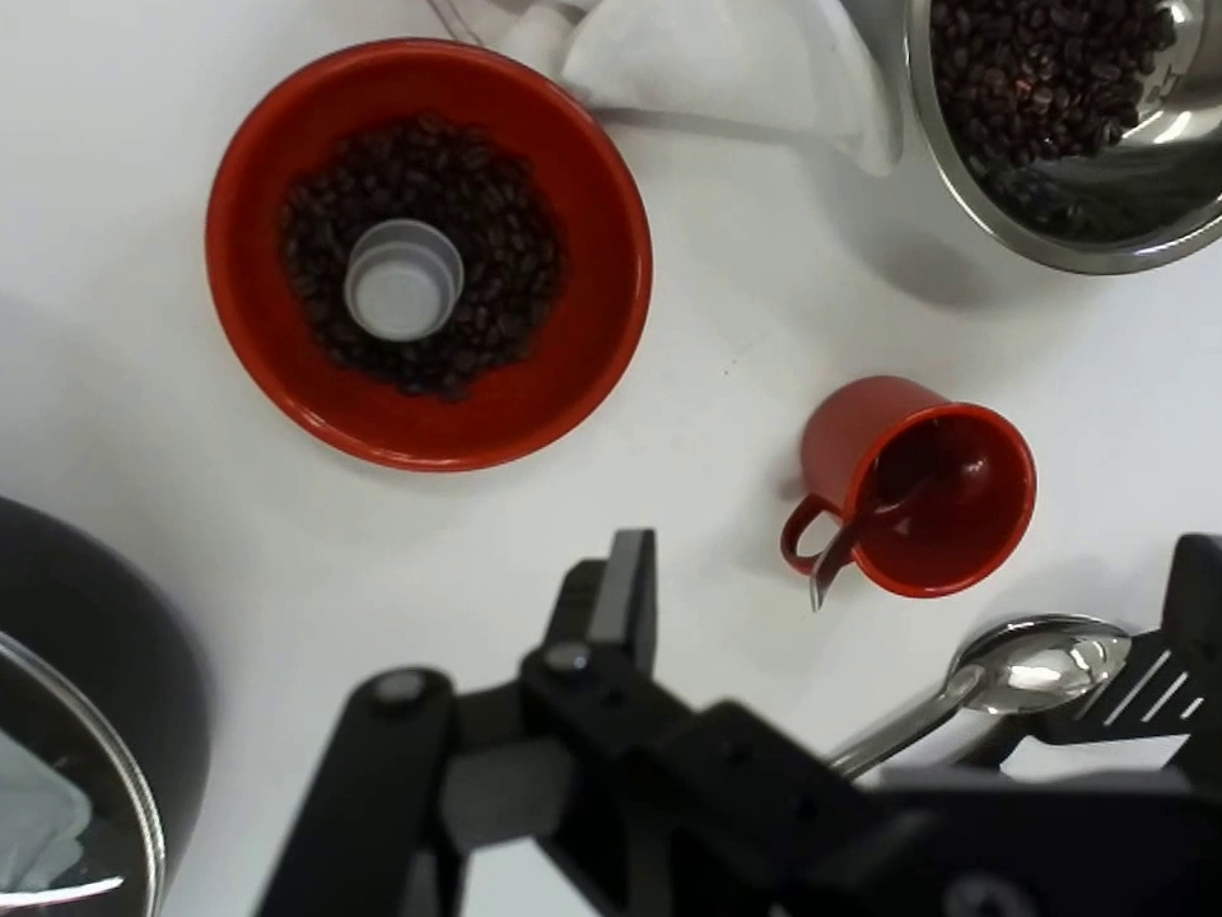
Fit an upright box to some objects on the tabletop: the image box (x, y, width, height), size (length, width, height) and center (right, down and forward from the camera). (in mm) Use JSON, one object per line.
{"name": "red bowl", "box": [206, 39, 446, 432], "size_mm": [160, 159, 55], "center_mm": [-66, -80, 394]}
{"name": "red mug", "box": [780, 376, 256, 221], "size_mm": [102, 88, 83], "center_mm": [135, 9, 430]}

